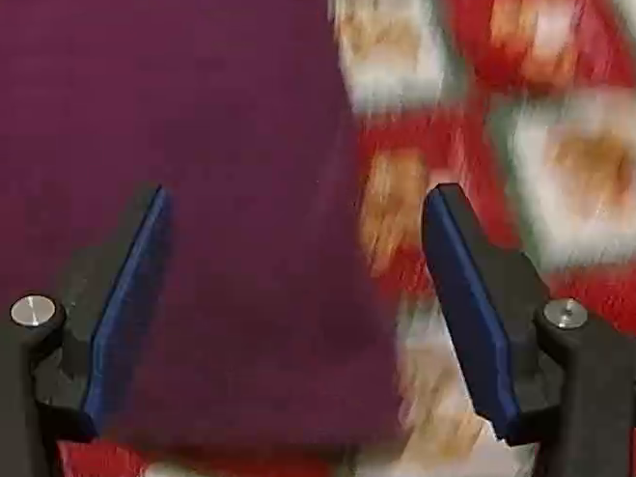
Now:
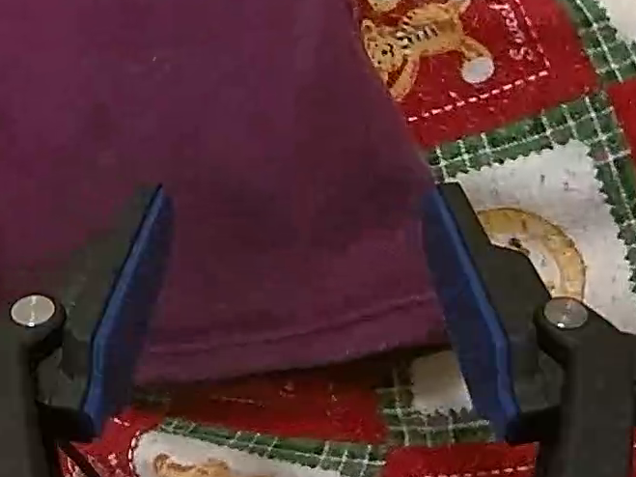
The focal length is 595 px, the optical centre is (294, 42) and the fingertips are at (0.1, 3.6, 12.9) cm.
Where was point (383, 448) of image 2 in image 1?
out of view
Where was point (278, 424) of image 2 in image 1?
[252, 476]
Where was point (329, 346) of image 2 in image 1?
[300, 426]
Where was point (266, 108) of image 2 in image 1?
[273, 240]
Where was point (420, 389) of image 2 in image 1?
[360, 471]
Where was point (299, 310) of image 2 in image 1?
[282, 404]
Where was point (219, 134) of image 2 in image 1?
[228, 248]
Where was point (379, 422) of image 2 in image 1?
out of view
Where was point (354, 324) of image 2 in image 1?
[321, 414]
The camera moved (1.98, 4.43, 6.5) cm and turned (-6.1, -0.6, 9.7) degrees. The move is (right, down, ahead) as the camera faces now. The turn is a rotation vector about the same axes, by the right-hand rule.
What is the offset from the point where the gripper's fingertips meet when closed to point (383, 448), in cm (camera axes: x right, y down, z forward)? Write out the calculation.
Match in image 1: out of view, so can't triangulate
Depth by eye ≈ 13.3 cm
Right of the camera ≈ 2.4 cm
Down from the camera ≈ 11.0 cm
From the fingertips = (right, down, depth) − fingertips = (2.4, 11.0, 13.3) − (0.1, 3.6, 12.9) = (2.3, 7.4, 0.4) cm
Between the fingers? no
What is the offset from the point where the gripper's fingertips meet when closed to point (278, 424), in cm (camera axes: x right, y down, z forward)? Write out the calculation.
Match in image 1: (252, 476)
Lens distortion: too large to triangulate
Depth by eye ≈ 15.1 cm
Right of the camera ≈ -0.5 cm
Down from the camera ≈ 11.4 cm
From the fingertips = (right, down, depth) − fingertips = (-0.5, 11.4, 15.1) − (0.1, 3.6, 12.9) = (-0.6, 7.8, 2.2) cm
Between the fingers? no
